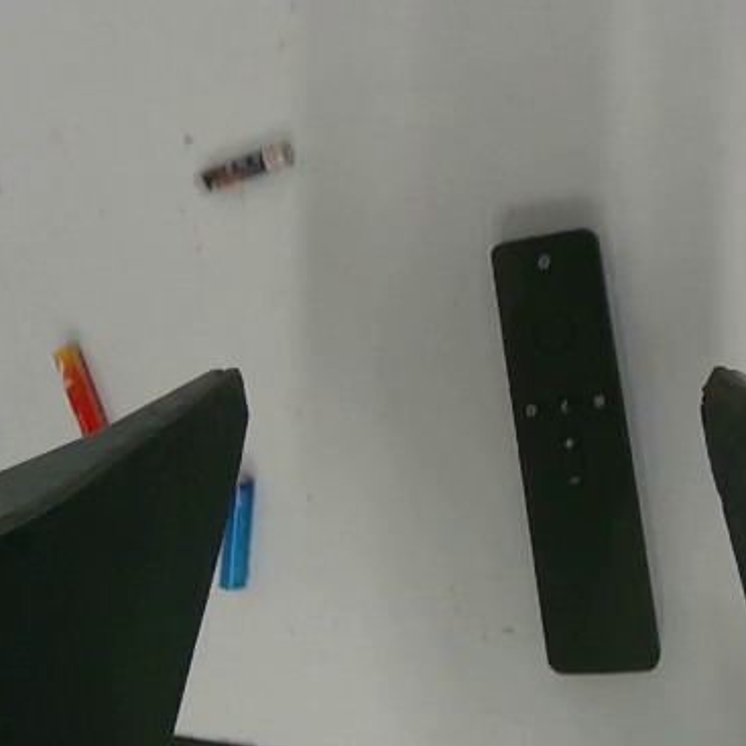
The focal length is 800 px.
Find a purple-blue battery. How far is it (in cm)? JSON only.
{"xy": [232, 576], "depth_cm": 31.2}
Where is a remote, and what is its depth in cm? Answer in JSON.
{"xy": [562, 362], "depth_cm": 27.1}
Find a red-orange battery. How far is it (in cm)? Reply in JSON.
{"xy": [78, 387], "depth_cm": 33.9}
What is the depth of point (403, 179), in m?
0.30
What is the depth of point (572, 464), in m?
0.27
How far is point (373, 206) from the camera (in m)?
0.31
